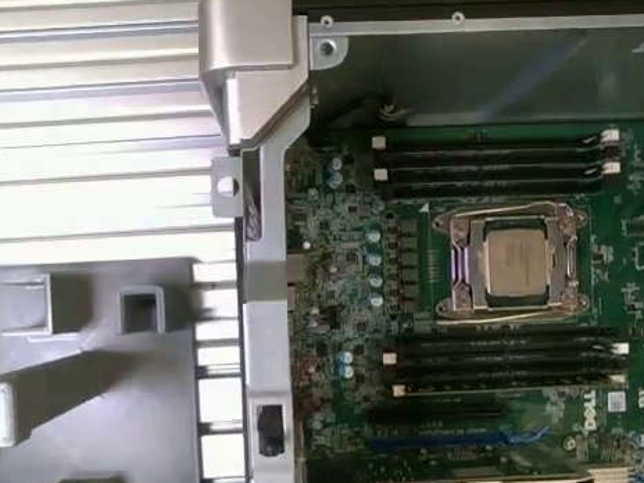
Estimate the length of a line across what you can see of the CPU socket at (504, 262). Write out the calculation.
Actual size ≈ 8.1 cm
Edges: (451, 264), (576, 260)
Apparent size = √((576 - 451)² + (264 - 260)²) = 125 px
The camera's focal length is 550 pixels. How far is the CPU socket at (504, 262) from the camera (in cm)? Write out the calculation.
Distance = focal length · actual size / apparent size = 550 · 8.1 / 125 = 35.6 cm
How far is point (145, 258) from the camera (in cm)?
37.7
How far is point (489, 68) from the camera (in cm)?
26.9
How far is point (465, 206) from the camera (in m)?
0.357
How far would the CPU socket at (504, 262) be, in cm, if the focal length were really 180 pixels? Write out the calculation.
Distance = focal length · actual size / apparent size = 180 · 8.1 / 125 = 11.7 cm
